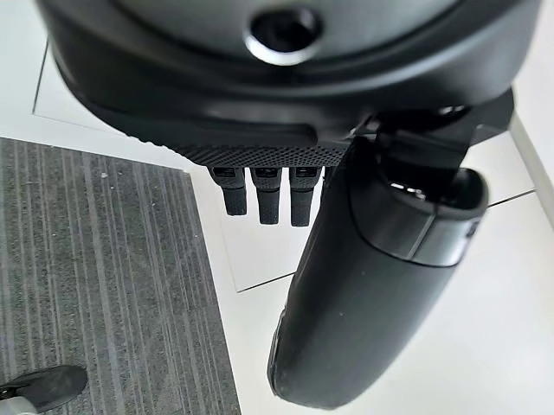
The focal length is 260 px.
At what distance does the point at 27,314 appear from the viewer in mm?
452

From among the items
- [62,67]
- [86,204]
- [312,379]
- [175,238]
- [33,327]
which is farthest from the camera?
[175,238]

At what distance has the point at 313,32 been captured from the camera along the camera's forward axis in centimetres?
4.2

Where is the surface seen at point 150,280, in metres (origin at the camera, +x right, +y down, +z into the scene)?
(-0.331, 0.150, 0.621)

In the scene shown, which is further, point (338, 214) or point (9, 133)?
point (9, 133)

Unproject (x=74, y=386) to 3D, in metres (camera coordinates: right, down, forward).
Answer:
(-0.387, 0.303, 0.461)

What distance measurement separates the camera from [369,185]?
2.06 inches

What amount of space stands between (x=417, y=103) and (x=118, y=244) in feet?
2.248

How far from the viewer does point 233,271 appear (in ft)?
2.274

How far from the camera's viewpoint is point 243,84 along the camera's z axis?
4.8cm

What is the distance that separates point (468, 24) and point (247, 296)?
676 mm

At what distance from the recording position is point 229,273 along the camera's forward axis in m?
0.704

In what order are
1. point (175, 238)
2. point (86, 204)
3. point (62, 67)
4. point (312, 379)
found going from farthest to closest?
point (175, 238) → point (86, 204) → point (312, 379) → point (62, 67)

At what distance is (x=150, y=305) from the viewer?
1.983 feet

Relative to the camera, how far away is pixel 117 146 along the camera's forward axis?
61.7cm

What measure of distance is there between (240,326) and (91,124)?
22.39 inches

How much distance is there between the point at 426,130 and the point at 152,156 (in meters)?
0.766

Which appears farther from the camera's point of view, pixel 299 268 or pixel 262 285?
pixel 262 285

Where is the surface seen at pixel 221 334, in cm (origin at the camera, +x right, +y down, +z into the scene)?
(-18.8, 32.2, 71.8)

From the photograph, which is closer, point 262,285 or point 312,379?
point 312,379

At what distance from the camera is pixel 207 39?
43mm

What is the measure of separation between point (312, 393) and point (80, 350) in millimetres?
607

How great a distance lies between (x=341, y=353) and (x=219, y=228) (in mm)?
695
